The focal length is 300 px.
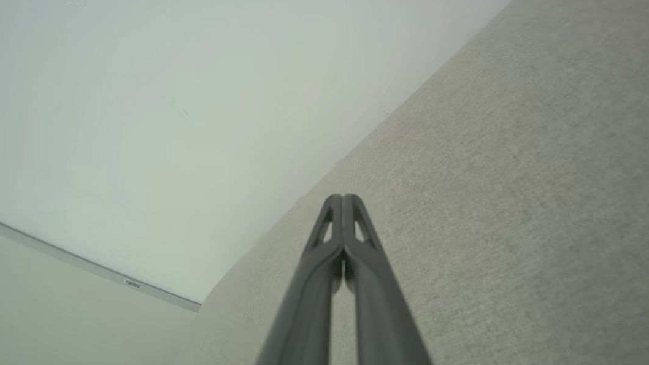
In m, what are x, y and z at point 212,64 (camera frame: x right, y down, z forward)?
(-0.210, -0.223, 0.580)

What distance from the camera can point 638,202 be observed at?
0.419ft

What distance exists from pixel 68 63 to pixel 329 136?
0.533 metres

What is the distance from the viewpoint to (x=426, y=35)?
0.513 metres

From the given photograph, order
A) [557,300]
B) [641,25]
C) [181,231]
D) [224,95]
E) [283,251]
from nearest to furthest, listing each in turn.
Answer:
[557,300]
[641,25]
[283,251]
[224,95]
[181,231]

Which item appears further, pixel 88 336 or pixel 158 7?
pixel 88 336

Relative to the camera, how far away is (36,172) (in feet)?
2.560

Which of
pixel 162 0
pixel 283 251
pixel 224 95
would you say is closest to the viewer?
pixel 283 251

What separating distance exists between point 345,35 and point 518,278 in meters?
0.488

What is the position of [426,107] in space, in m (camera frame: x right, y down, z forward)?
(0.117, -0.087, 0.344)

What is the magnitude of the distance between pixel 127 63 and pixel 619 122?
0.726 metres

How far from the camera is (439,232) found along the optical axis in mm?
216

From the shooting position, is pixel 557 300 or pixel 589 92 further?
pixel 589 92

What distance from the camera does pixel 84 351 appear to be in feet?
2.904

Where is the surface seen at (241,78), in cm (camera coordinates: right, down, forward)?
(-15.9, -20.0, 59.0)

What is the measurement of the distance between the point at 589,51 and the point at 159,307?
4.213 feet

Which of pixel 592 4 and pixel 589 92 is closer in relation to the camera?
pixel 589 92

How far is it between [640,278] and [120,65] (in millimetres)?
763

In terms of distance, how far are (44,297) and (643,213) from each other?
1.257 metres

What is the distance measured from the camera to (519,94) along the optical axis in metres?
0.228

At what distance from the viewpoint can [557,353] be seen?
12.5 centimetres

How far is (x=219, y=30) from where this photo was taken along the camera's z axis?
1.782 feet

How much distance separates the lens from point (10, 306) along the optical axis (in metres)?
0.809
